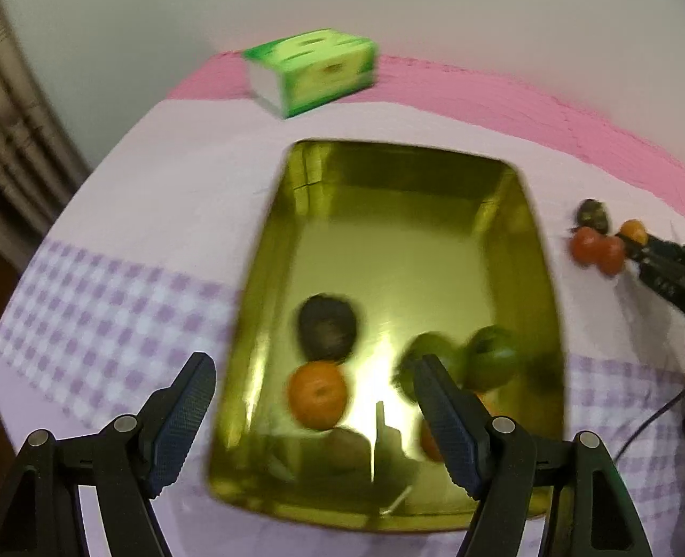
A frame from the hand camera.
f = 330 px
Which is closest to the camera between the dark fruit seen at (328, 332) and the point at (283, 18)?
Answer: the dark fruit seen at (328, 332)
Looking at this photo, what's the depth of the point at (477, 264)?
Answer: 225 mm
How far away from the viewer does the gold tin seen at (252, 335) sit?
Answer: 179 mm
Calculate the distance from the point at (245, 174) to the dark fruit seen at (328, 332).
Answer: 172 mm
